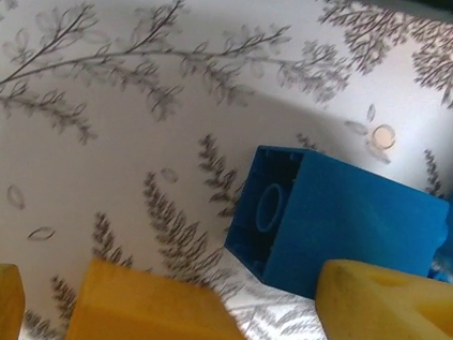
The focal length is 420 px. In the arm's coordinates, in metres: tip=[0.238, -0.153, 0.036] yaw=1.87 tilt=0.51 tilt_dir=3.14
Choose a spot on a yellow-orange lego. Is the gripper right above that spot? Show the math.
Yellow-orange lego: at (144, 328)
Where the gripper would land: (159, 251)
Gap right in the picture ~ -0.007 m
Gap up in the picture ~ -0.007 m
Picture right, in the arm's axes = (cos(yaw), sin(yaw)) = (cos(1.87), sin(1.87)) = (-0.295, 0.956)
Picture up, in the arm's axes = (-sin(yaw), cos(yaw)) = (-0.956, -0.295)
Move = gap right * picture right + gap up * picture up = -0.007 * (-0.295, 0.956) + (-0.007) * (-0.956, -0.295) = (0.009, -0.005) m
Target = tip + move = (0.238, -0.153) + (0.009, -0.005) = (0.247, -0.158) m
Length of the move = sqrt(0.009**2 + (-0.005)**2) = 0.010 m
Lined up (within 0.02 m)? 0.010 < 0.02, so yes
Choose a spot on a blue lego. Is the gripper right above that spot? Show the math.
Blue lego: at (312, 208)
Where the gripper would land: (159, 251)
Gap right in the picture ~ 0.031 m
Gap up in the picture ~ 0.016 m
Picture right, in the arm's axes = (cos(yaw), sin(yaw)) = (cos(1.87), sin(1.87)) = (-0.295, 0.956)
Picture up, in the arm's axes = (-sin(yaw), cos(yaw)) = (-0.956, -0.295)
Move = gap right * picture right + gap up * picture up = 0.031 * (-0.295, 0.956) + 0.016 * (-0.956, -0.295) = (-0.024, 0.025) m
Target = tip + move = (0.238, -0.153) + (-0.024, 0.025) = (0.214, -0.128) m
Length of the move = sqrt((-0.024)**2 + 0.025**2) = 0.035 m
Lined up (within 0.02 m)? 0.035 >= 0.02, so no
